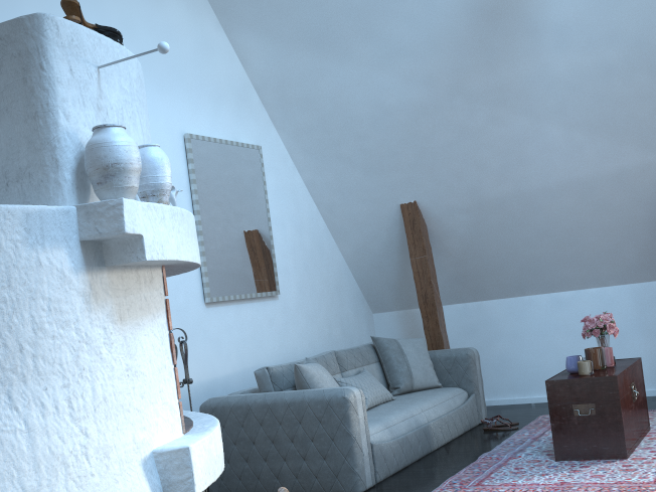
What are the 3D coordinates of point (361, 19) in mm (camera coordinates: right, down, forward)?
(245, -1634, 6536)

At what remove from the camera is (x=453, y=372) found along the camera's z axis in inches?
279

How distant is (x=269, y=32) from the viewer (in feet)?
22.4

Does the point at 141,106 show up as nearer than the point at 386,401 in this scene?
Yes

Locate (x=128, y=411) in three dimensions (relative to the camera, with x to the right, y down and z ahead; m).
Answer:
(-0.75, 0.62, 3.31)

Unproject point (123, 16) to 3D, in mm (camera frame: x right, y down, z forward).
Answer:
(-1327, -1484, 5879)

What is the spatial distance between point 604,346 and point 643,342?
178 cm

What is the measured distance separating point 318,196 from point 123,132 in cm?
452

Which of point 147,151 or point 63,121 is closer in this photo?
point 63,121

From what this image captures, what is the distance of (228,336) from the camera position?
6.40m

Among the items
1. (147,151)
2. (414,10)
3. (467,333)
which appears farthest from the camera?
(467,333)

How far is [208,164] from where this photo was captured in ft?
21.1

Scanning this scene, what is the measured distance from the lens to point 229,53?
22.8ft

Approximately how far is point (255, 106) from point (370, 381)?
2.41 m

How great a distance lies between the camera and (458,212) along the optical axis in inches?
294

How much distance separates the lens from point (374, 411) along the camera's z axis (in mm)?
6067

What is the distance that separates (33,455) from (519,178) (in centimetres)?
501

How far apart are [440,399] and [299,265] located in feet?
5.59

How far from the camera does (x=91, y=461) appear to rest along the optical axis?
120 inches

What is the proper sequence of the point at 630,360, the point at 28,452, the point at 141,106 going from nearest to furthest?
the point at 28,452
the point at 141,106
the point at 630,360

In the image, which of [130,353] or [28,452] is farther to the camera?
[130,353]

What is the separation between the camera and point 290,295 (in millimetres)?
7240

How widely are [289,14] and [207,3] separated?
632 mm
